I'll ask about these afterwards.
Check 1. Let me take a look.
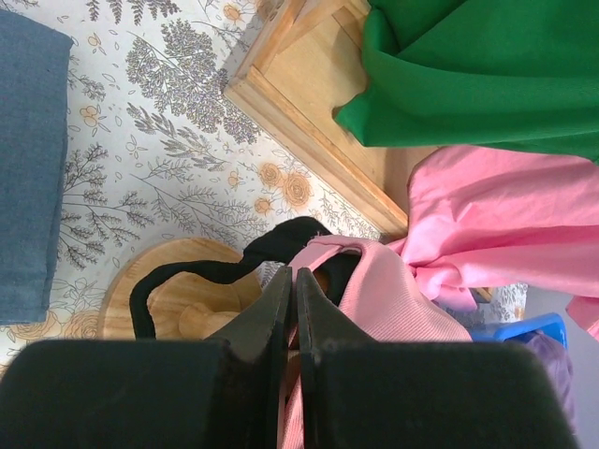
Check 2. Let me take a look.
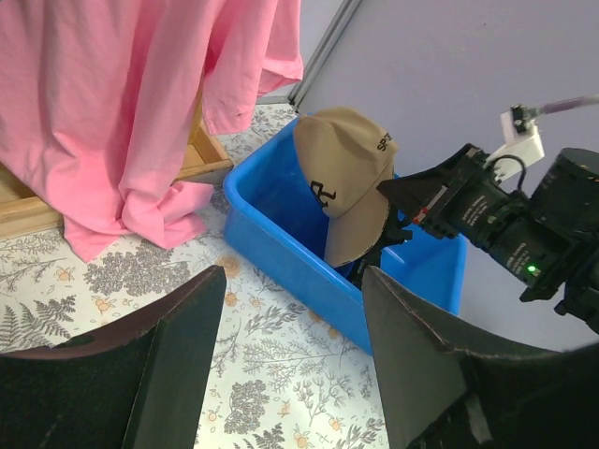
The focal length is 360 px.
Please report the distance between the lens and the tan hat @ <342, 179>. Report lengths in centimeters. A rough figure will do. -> 49
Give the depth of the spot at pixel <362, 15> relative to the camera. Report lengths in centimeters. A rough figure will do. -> 77
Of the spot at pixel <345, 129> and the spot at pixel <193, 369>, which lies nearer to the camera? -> spot at pixel <193, 369>
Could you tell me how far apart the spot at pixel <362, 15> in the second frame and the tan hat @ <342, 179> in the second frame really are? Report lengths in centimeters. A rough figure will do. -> 48
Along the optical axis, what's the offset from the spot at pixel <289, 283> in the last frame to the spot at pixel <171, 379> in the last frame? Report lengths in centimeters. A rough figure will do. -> -46
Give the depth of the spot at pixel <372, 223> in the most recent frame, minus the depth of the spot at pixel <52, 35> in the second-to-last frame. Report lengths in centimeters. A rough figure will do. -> 18
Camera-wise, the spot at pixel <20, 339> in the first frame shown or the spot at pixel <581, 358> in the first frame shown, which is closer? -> spot at pixel <20, 339> in the first frame shown
